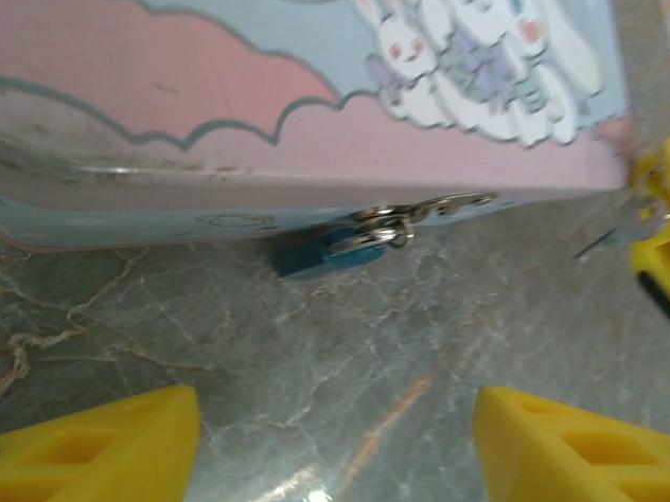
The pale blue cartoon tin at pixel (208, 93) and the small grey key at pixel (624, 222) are 14 cm apart.
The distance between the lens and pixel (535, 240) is 24 cm.
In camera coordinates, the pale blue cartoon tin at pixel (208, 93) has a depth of 5 cm.
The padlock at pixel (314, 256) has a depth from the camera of 12 cm.
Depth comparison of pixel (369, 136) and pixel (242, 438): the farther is pixel (242, 438).
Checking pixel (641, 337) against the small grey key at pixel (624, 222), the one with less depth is the small grey key at pixel (624, 222).
